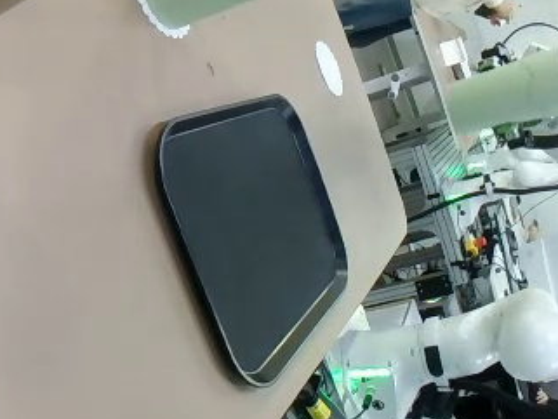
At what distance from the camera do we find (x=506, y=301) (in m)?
1.018

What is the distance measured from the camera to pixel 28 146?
1.333ft

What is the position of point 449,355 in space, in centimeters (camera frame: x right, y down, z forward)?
(29.2, 24.8, 103.2)

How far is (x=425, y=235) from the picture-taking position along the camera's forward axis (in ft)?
8.195

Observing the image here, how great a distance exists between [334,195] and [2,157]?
570 mm

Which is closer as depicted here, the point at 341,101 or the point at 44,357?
the point at 44,357

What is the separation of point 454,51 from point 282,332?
231.2cm

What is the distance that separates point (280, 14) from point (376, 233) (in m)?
0.376

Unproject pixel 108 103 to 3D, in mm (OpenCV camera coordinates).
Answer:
(-138, -87, 495)

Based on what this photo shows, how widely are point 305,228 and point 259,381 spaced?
25.2 cm

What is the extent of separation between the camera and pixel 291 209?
742mm

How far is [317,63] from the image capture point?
3.188ft

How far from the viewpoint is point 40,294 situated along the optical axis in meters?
0.384

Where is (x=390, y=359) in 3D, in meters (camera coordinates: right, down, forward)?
(0.193, 0.259, 1.062)

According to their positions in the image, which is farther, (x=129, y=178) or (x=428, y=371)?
(x=428, y=371)

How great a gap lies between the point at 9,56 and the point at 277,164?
385 millimetres

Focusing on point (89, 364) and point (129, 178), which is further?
point (129, 178)

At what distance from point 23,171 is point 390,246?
764 millimetres

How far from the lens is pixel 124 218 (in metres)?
0.479

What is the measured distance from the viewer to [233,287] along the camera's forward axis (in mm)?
588

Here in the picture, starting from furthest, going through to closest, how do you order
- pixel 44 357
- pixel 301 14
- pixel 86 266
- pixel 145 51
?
pixel 301 14, pixel 145 51, pixel 86 266, pixel 44 357

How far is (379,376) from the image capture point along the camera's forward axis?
1.061 metres

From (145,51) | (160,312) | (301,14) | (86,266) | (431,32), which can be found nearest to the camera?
(86,266)
